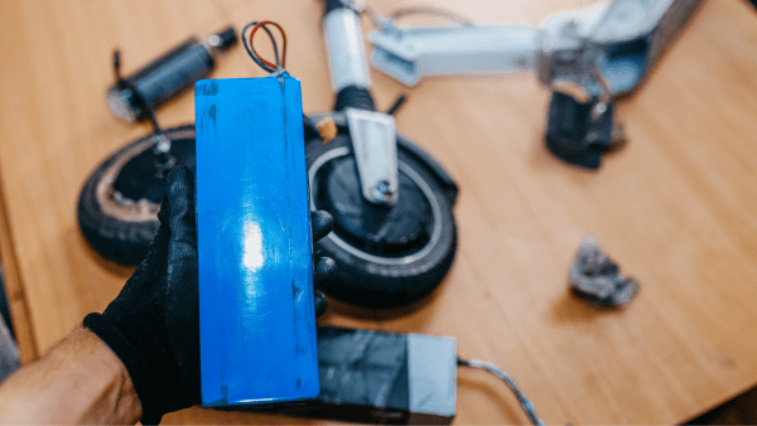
How far is the blue battery pack from me, looking through this camera? Answer in a sentence.
The depth is 357 mm.

I'd like the distance from the camera to the black cylindrical part located at <167, 76>. Tell me briefly.
Maybe 590 mm.

Checking: how far is pixel <746, 330> from my camera right now? Tell me briefly.
Roughly 532 mm.

Find the distance between the silver cylindrical part located at <346, 49> and the camera. Answer in a sentence.
The camera is 610 mm from the silver cylindrical part located at <346, 49>.

